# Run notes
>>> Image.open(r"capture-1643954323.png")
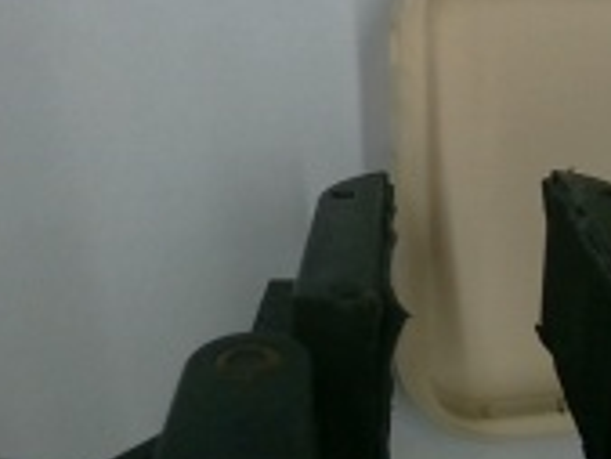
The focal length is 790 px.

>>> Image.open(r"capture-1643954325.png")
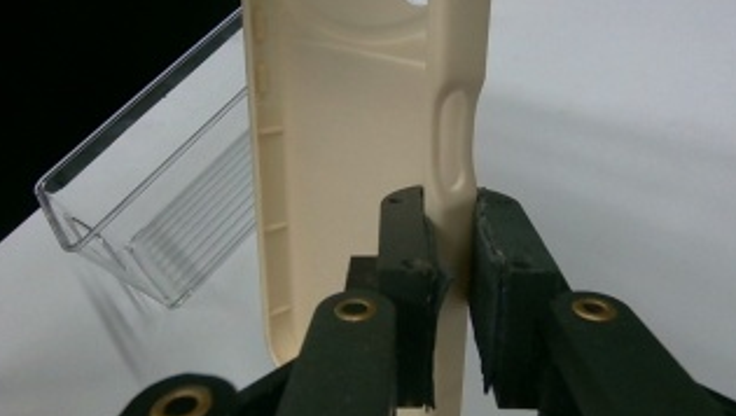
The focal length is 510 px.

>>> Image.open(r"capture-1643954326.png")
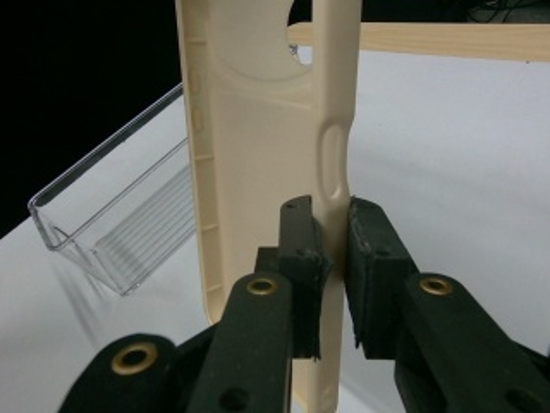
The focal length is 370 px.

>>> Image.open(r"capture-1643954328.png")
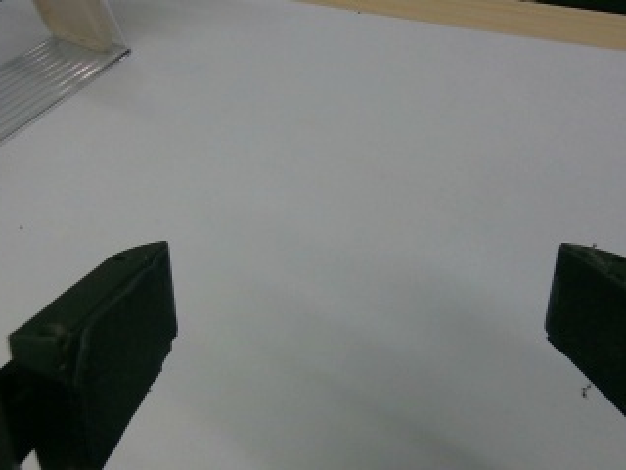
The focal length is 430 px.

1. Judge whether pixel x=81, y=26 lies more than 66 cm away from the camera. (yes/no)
no
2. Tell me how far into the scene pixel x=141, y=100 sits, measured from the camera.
It's 30.5 cm away.
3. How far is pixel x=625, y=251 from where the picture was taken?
It's roughly 18.6 cm from the lens.
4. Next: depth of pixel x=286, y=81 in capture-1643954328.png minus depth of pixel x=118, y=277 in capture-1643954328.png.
Just about 22.2 cm.
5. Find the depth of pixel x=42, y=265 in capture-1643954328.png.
Its depth is about 22.7 cm.
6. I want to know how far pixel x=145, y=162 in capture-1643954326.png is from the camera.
45.2 cm or so.
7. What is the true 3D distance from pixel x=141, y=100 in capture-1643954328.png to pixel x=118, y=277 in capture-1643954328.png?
The distance is about 26.9 cm.
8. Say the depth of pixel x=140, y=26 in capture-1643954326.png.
I'd say 73.6 cm.
